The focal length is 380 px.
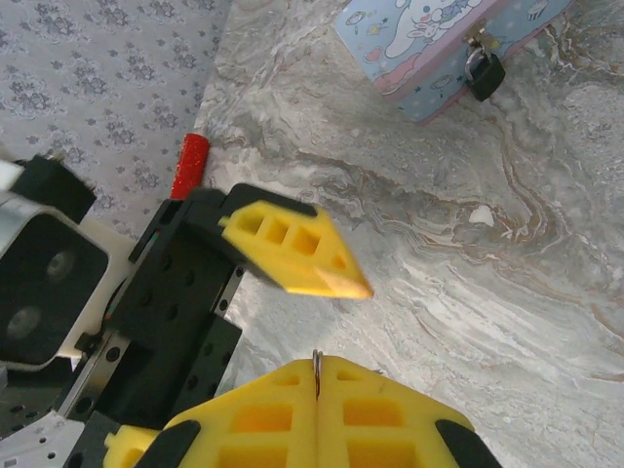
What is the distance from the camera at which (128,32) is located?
0.615 metres

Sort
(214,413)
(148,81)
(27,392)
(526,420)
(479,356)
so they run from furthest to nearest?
(148,81) → (479,356) → (526,420) → (27,392) → (214,413)

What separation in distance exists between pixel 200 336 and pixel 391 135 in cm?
31.2

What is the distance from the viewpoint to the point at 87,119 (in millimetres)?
597

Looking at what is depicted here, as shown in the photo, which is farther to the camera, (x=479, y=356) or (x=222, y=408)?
(x=479, y=356)

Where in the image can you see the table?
(546, 253)

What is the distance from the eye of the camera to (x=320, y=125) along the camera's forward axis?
48.1 centimetres

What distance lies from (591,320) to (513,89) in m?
0.206

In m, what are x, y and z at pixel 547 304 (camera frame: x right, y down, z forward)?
(0.180, 0.054, 0.291)

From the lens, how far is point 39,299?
0.368 feet

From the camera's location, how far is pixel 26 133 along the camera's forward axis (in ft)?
1.788

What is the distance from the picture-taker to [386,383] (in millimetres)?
77

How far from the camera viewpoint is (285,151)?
512mm

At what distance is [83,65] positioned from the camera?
0.579 m

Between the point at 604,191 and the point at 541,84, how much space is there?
0.109m

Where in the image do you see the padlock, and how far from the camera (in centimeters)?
(486, 71), 33.0 centimeters

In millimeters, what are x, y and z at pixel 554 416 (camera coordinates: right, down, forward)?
(175, 133, 274)

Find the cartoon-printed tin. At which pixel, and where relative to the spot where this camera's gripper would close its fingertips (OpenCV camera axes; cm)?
[430,29], offset (9.8, -20.9, 22.6)

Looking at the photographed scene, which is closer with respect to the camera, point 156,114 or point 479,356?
point 479,356

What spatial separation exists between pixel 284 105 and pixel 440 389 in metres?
0.404
